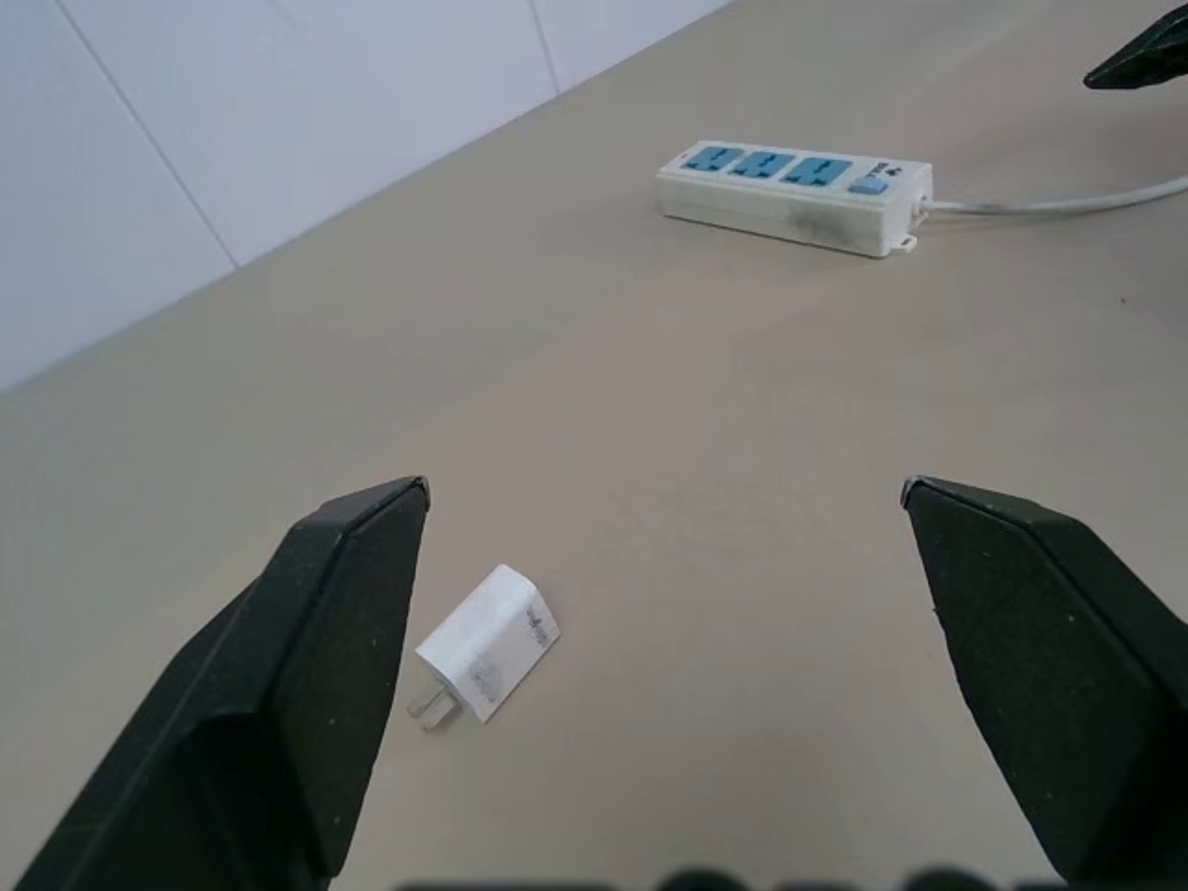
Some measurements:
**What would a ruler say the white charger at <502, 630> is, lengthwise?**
Maybe 6.8 centimetres.

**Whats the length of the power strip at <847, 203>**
17.5 centimetres.

